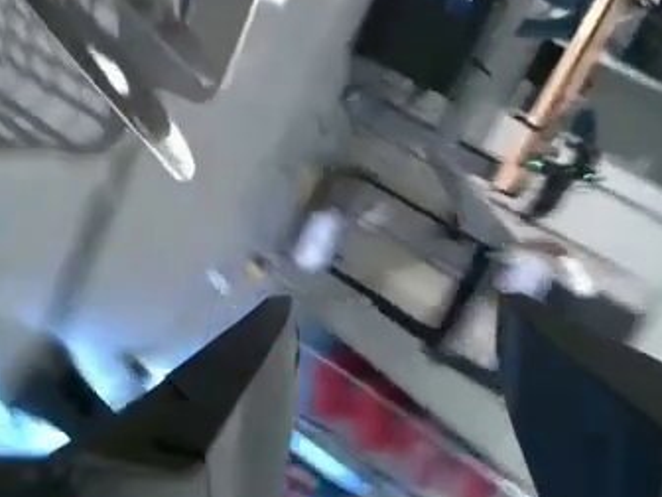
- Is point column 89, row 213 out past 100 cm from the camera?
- yes
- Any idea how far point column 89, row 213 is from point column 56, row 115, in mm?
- about 1724 mm
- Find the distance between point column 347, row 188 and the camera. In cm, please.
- about 329 cm
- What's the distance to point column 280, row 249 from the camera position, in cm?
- about 328 cm
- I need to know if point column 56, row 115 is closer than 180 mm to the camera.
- no
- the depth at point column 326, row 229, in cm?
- about 327 cm
